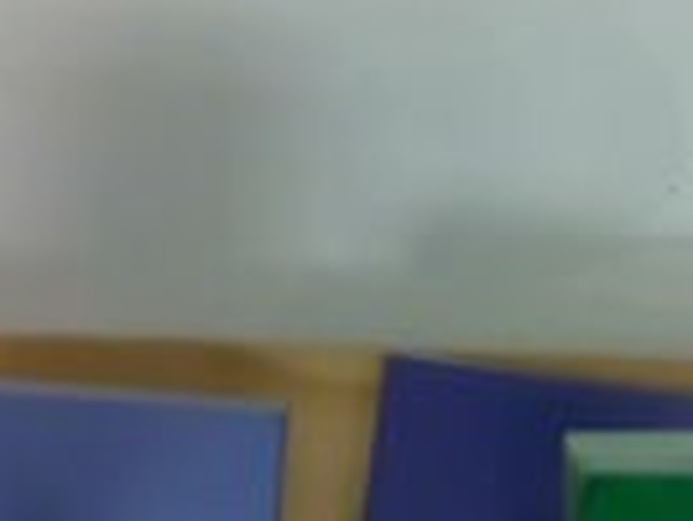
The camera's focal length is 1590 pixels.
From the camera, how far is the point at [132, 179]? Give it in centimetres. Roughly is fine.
About 35 cm
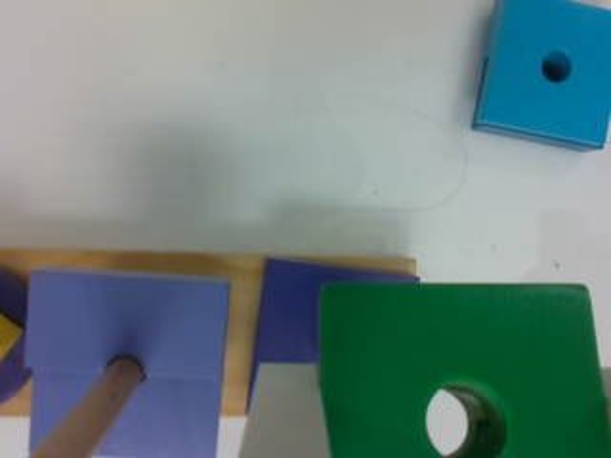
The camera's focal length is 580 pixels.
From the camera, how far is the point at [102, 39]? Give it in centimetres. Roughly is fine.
About 32 cm
